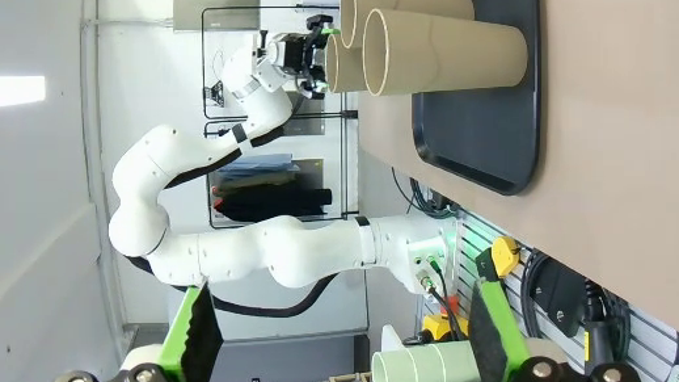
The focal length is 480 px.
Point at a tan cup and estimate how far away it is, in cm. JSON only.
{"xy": [413, 51], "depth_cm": 42.4}
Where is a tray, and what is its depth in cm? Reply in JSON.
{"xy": [480, 133], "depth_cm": 57.2}
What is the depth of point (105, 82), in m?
3.961
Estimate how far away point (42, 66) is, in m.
2.881
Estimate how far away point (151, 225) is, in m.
0.910
